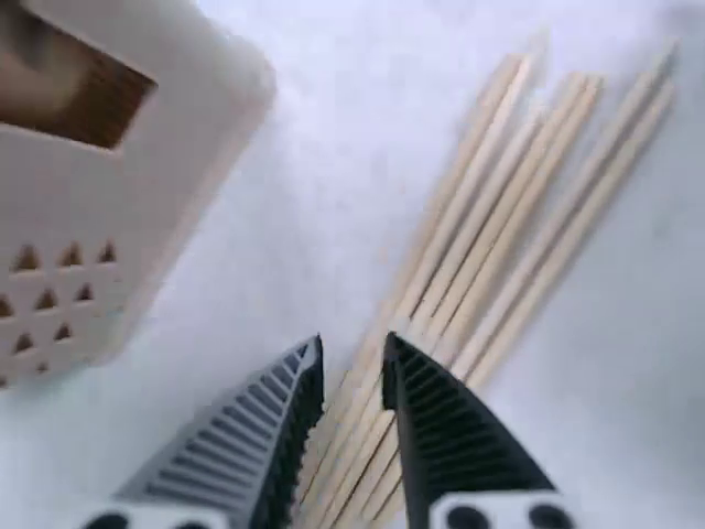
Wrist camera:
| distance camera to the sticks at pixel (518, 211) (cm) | 16.6 |
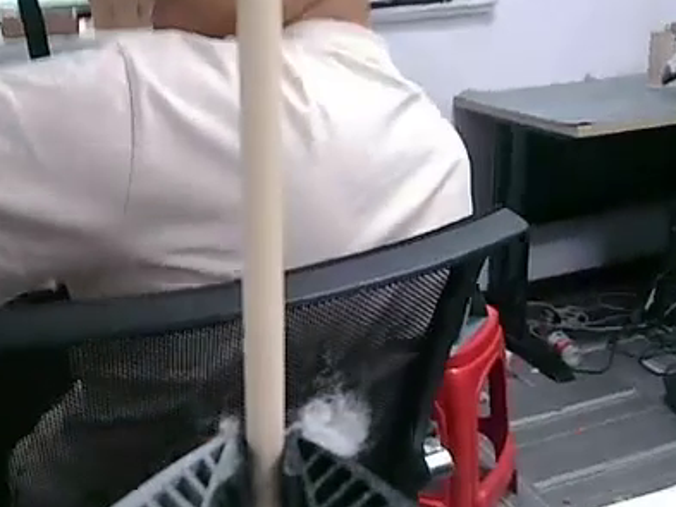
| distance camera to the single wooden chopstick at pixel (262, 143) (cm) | 12.2 |
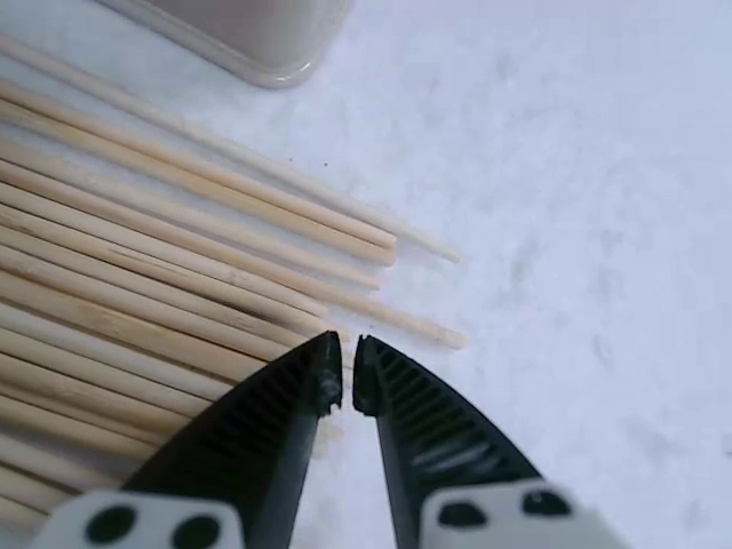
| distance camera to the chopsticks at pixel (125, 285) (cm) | 15.8 |
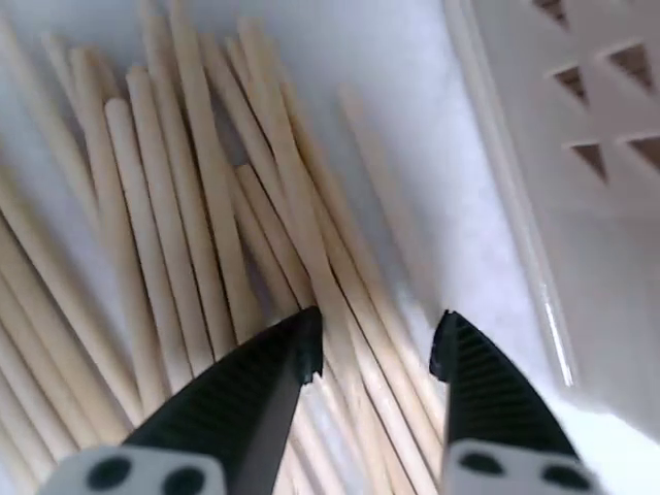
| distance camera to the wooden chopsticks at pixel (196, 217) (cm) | 12.5 |
